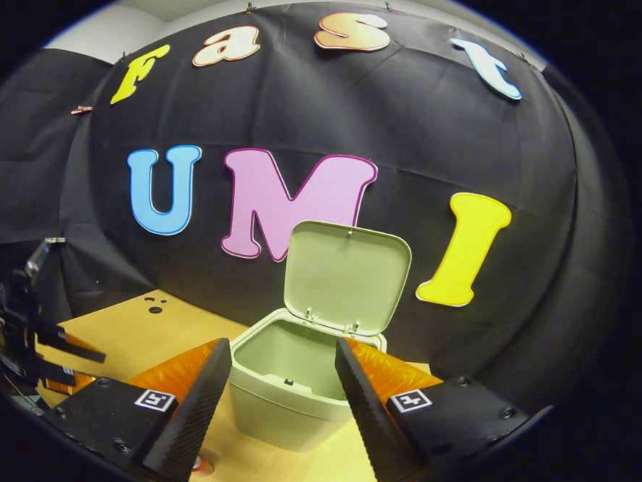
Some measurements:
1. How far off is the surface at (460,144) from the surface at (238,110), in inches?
Looks like 19.9 in.
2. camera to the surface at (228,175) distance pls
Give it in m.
That's 0.503 m.
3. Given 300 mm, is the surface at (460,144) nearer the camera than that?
no
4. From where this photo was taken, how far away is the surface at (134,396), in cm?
The depth is 4.7 cm.
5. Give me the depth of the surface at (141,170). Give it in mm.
Depth: 526 mm.
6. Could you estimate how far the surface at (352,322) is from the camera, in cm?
36.6 cm, roughly.
